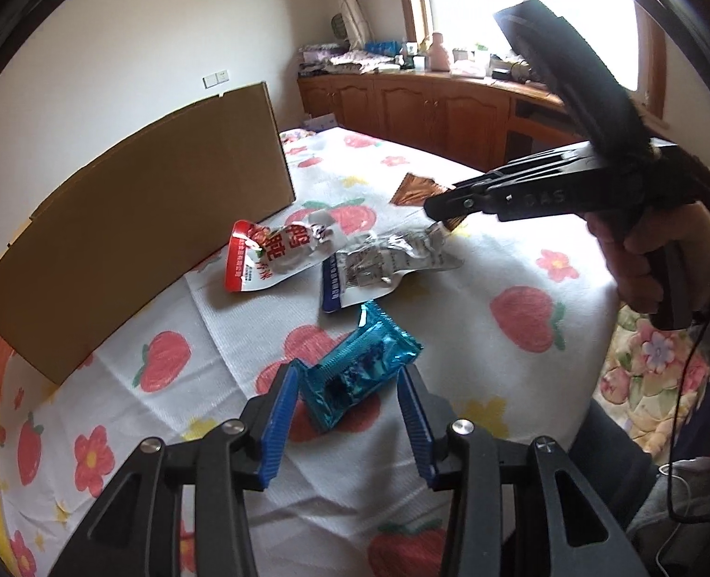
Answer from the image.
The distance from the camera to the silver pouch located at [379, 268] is 17.0 cm.
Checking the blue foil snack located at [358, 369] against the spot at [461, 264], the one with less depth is the blue foil snack located at [358, 369].
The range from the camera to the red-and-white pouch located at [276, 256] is 20.1 cm.
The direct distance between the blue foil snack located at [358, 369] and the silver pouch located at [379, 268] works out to 6.9 cm.
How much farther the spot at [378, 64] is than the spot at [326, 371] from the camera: 115.9 cm.
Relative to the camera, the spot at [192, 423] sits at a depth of 12.6 cm.
